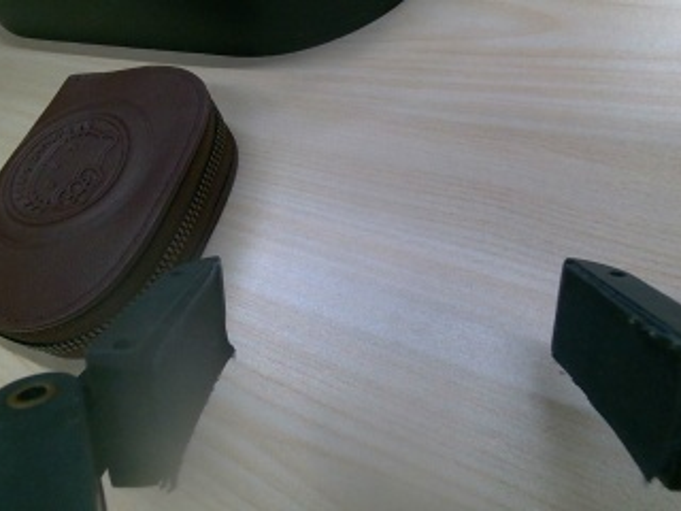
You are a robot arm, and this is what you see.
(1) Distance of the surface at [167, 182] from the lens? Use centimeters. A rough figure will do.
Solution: Roughly 15 centimeters.
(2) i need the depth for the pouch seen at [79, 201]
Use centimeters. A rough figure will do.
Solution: Roughly 15 centimeters.
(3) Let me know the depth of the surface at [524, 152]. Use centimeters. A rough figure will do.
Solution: Roughly 15 centimeters.
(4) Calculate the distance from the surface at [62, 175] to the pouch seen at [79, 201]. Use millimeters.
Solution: Roughly 16 millimeters.
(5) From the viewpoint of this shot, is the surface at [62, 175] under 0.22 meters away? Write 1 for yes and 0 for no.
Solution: 1
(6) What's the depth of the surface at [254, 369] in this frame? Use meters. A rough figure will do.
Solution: Roughly 0.14 meters.
